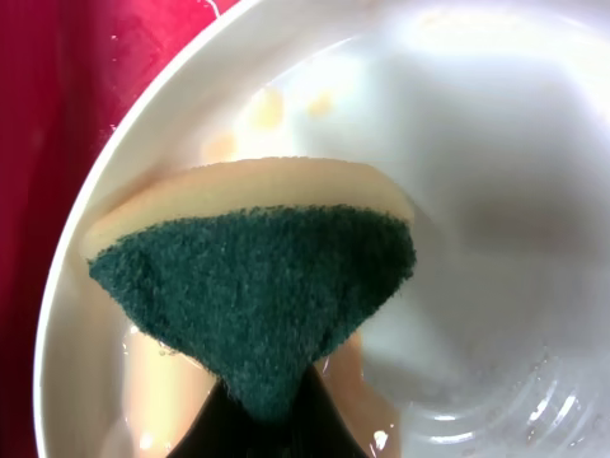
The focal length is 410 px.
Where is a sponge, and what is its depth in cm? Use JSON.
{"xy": [253, 255], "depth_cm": 7.2}
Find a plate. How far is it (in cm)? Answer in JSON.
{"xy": [505, 102], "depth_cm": 8.8}
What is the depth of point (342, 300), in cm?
7.6
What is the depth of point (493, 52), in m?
0.084
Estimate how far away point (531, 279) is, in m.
0.102
